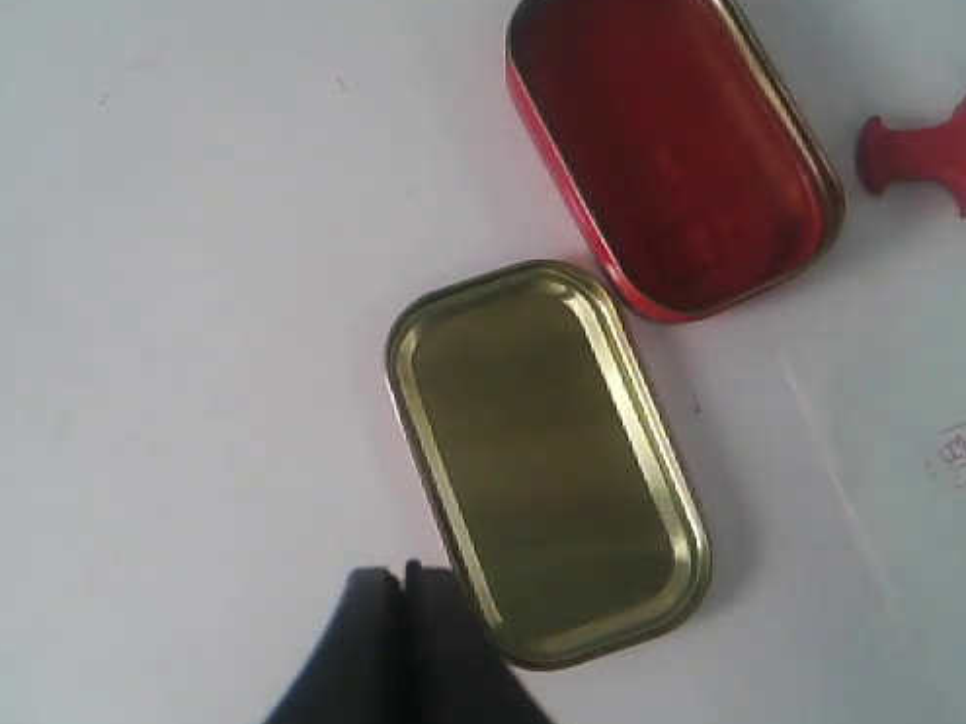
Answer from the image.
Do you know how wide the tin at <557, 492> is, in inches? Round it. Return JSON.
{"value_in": 3}
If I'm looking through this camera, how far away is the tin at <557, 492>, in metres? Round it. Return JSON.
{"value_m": 0.34}
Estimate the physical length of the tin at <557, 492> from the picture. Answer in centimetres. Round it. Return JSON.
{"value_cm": 14}
